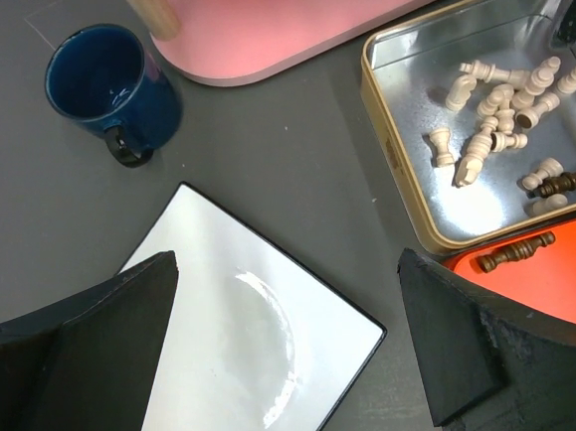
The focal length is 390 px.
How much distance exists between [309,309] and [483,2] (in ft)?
0.937

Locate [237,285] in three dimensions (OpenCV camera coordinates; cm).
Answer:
(-4.2, 5.8, 32.5)

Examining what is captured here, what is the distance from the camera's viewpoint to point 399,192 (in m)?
0.333

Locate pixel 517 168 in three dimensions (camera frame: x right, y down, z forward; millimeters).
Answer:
(190, -39, 321)

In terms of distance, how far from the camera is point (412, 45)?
341 millimetres

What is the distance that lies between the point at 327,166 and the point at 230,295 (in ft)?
0.464

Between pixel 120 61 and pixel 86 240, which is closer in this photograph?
pixel 120 61

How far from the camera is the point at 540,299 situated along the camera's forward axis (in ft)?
0.981

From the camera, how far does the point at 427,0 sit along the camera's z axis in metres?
0.352

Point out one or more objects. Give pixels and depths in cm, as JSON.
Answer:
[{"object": "glossy white sheet", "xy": [249, 330], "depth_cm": 31.6}]

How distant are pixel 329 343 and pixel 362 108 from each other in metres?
0.208

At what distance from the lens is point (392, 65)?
1.173ft

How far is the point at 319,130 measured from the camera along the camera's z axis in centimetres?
35.9

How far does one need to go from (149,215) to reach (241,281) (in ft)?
0.374

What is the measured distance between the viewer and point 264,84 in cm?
37.8

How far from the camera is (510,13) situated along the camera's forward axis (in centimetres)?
33.8

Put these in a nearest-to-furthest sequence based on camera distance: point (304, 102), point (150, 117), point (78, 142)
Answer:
1. point (150, 117)
2. point (304, 102)
3. point (78, 142)
